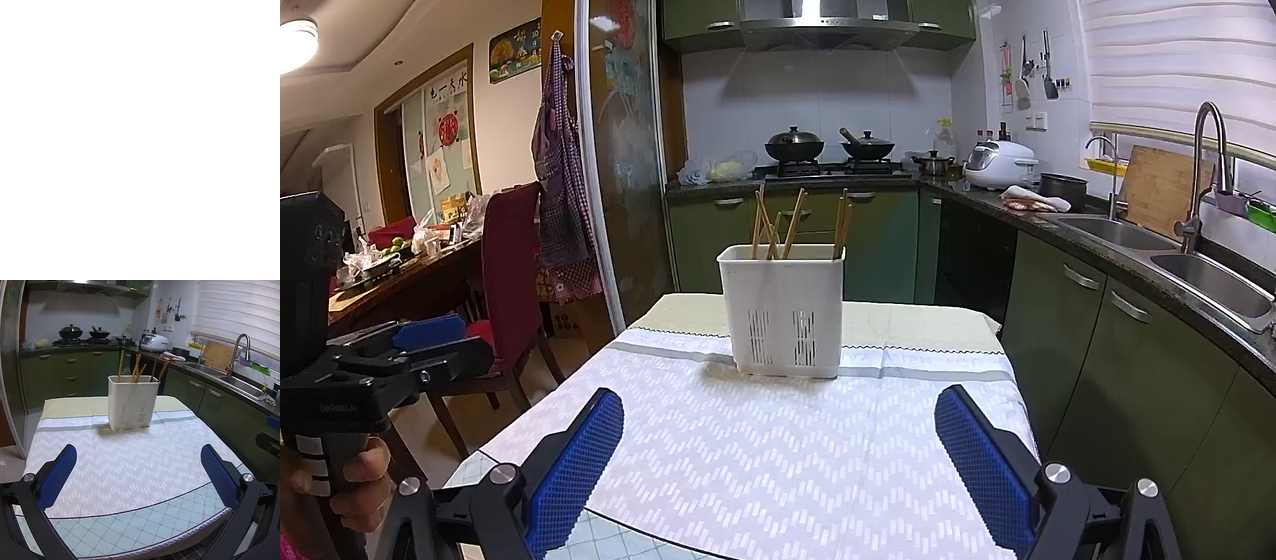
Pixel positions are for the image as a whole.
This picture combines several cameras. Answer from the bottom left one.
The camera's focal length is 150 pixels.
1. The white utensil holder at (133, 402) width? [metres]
Approximately 0.139 m
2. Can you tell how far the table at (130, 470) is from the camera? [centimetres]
Approximately 32.7 cm
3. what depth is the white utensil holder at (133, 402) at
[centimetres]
Approximately 42.5 cm
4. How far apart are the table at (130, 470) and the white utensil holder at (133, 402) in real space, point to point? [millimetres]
Approximately 188 mm
